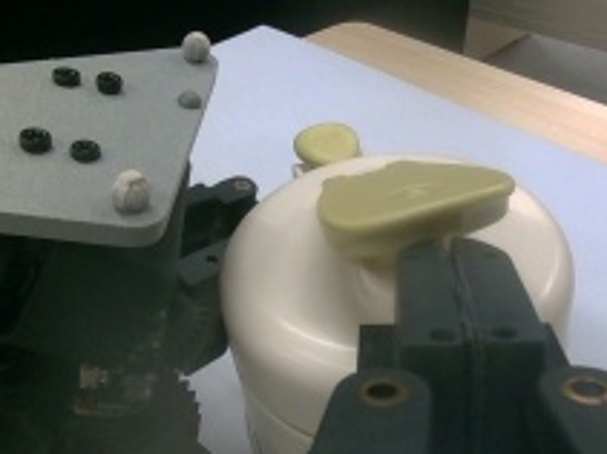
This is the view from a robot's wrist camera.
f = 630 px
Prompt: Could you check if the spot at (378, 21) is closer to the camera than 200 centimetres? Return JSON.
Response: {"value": true}

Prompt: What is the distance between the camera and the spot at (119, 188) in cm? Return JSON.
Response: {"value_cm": 8.8}

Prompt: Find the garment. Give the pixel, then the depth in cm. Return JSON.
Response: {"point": null, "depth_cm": null}

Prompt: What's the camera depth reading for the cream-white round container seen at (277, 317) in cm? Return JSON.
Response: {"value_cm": 10.9}

